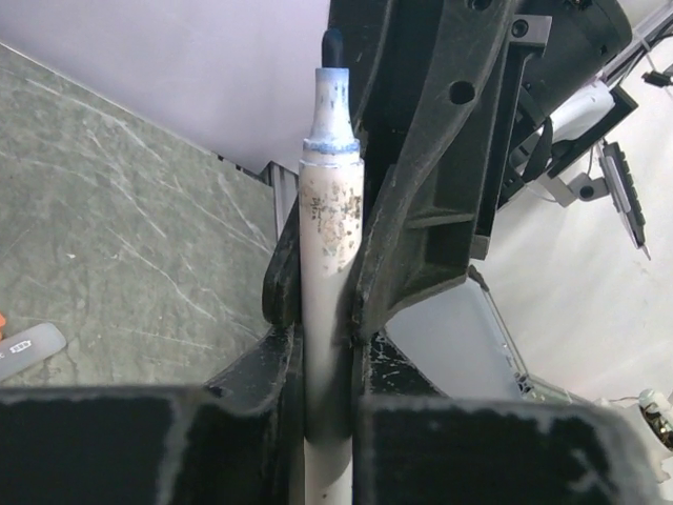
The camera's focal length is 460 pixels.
What's nearer the camera in this picture, the spot at column 582, row 483 or the spot at column 650, row 205?

spot at column 582, row 483

Can you tell how far the spot at column 355, row 380 is from the camera in cm? Number only.

8.2

Looking at this photo, what's the depth of the spot at column 88, row 117 in cm? Number only.

51.7

What's the camera's distance to the spot at column 90, row 112 in cm? Number only.

52.6

Range to the spot at column 111, row 318 in cm? Number only.

37.5

How much distance separates the camera from the spot at column 368, row 52 in cm? Number only.

14.6

I need the actual distance from the spot at column 90, row 112 to the spot at column 111, row 318, not the on-screen one. Answer in cm. Number only.

27.8

